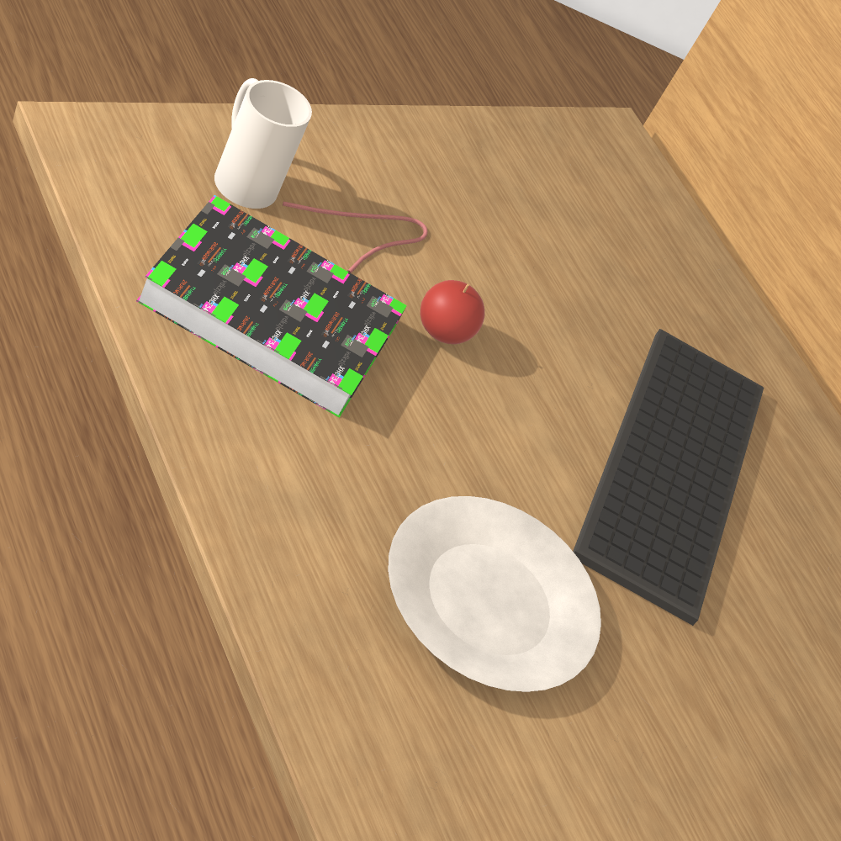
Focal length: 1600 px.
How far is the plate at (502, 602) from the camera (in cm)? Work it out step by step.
Real size ≈ 20.1 cm
Edges: (412, 512), (575, 675)
Apparent size = √((575 - 412)² + (675 - 512)²) = 231 px
Distance from the camera = focal length × real size / apparent size = 1600 × 20.1 / 231 = 139.2 cm
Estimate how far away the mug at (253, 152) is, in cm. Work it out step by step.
Real size ≈ 12.9 cm
Edges: (233, 202), (283, 83)
Apparent size = √((283 - 233)² + (202 - 83)²) = 129 px
Distance from the camera = focal length × real size / apparent size = 1600 × 12.9 / 129 = 160.0 cm
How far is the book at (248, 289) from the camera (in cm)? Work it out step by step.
Real size ≈ 21.6 cm
Edges: (171, 245), (372, 361)
Apparent size = √((372 - 171)² + (361 - 245)²) = 232 px
Distance from the camera = focal length × real size / apparent size = 1600 × 21.6 / 232 = 149.0 cm
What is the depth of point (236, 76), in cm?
323.0
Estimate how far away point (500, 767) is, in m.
1.298
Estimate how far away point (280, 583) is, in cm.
133.3
